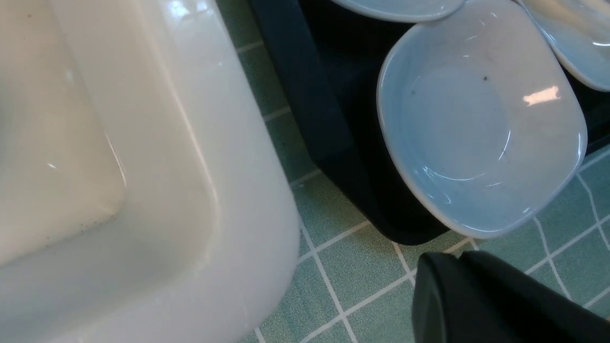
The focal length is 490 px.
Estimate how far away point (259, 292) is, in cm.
11.8
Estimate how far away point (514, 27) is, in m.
0.288
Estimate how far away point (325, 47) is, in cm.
28.1
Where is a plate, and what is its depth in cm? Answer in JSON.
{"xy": [484, 124], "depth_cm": 30.1}
